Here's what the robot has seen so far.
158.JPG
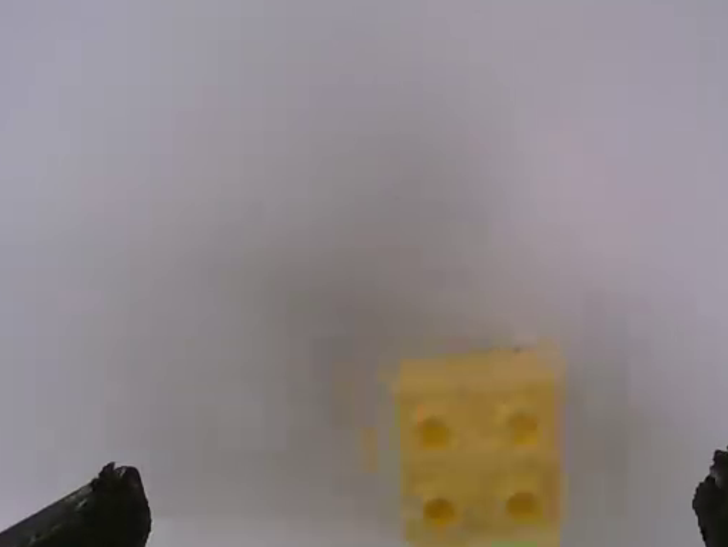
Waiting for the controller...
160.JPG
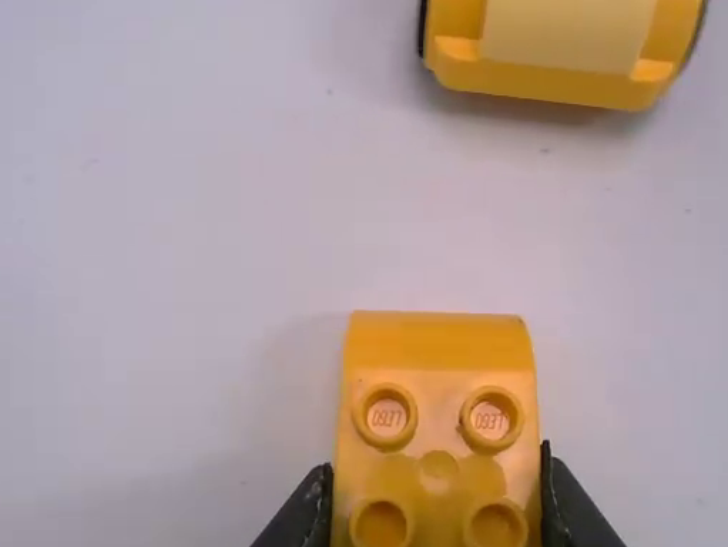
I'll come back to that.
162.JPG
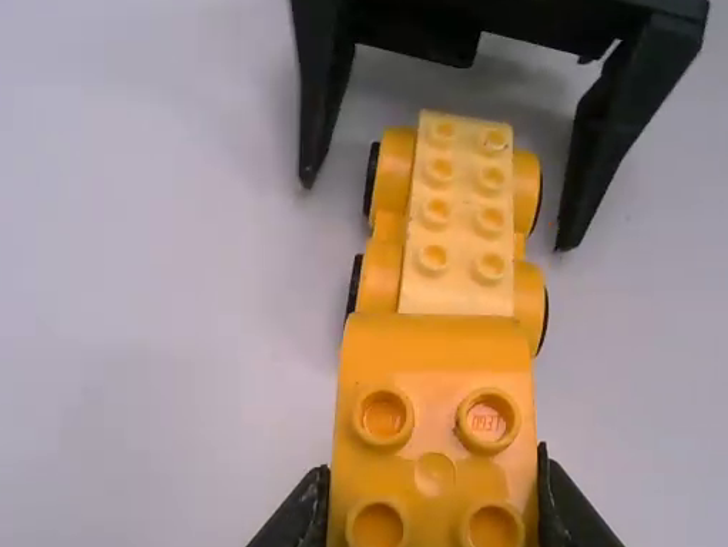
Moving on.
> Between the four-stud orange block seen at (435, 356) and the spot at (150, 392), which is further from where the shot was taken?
spot at (150, 392)
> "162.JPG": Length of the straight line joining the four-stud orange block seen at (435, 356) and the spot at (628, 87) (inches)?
5.3
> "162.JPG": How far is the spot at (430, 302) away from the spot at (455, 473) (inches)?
2.8
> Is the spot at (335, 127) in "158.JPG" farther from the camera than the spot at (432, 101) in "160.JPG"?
No
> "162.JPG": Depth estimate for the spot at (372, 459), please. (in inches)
3.4
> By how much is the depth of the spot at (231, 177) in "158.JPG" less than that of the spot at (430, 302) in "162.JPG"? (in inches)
1.2
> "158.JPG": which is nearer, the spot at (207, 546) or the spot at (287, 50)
spot at (287, 50)
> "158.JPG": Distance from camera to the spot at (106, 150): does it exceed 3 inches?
Yes
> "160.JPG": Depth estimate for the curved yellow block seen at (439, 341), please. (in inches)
3.7
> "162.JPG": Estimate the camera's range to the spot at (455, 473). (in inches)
3.3
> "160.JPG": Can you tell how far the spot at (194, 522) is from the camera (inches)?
4.0
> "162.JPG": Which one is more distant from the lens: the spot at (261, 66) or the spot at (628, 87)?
spot at (261, 66)
